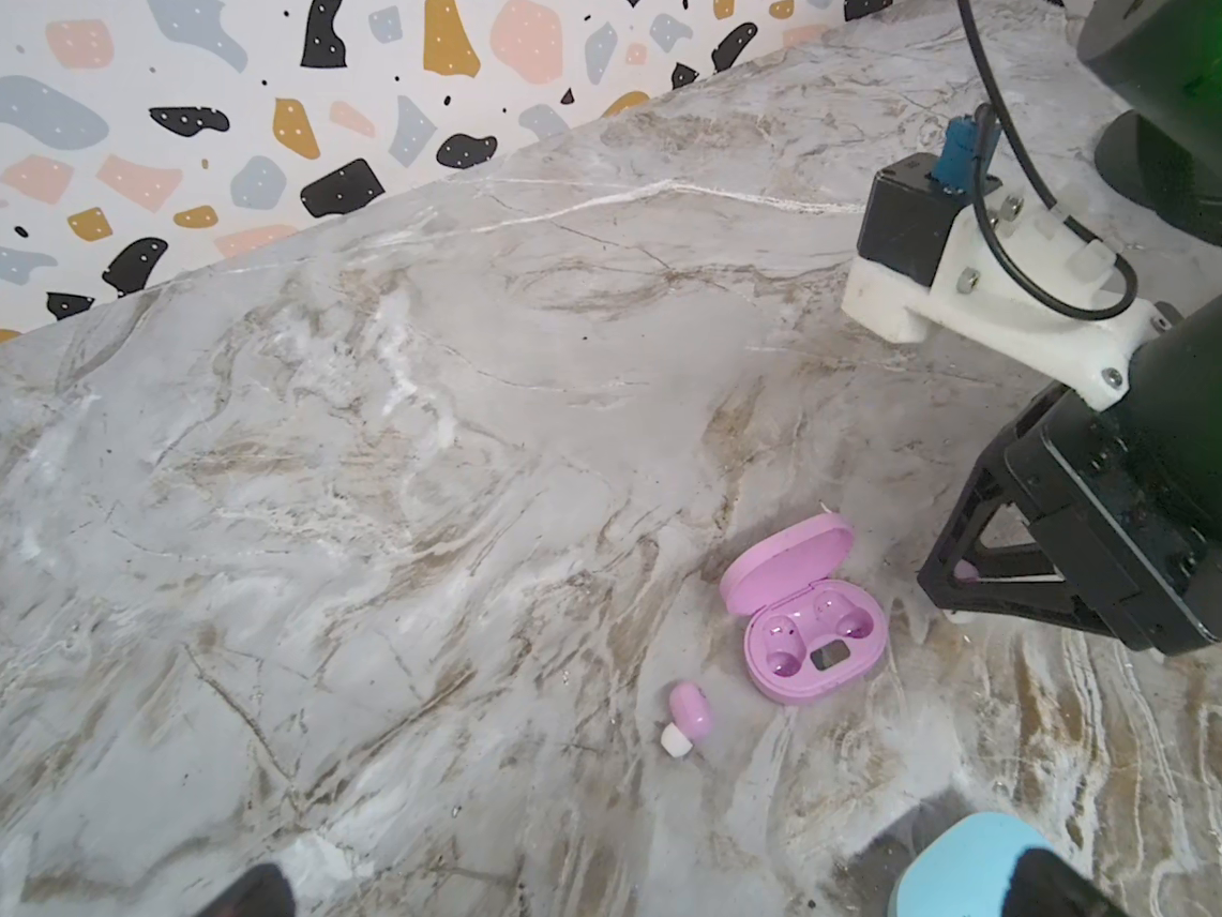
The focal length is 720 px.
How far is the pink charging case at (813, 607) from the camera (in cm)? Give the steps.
Real size ≈ 5.1 cm
Edges: (746, 633), (861, 590)
Apparent size = sqrt((861 - 746)^2 + (633 - 590)^2) = 123 px
Distance = focal length * real size / apparent size = 720 * 5.1 / 123 = 29.9 cm
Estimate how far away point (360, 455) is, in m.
0.39
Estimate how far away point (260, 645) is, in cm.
32.9
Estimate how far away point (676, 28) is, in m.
0.59
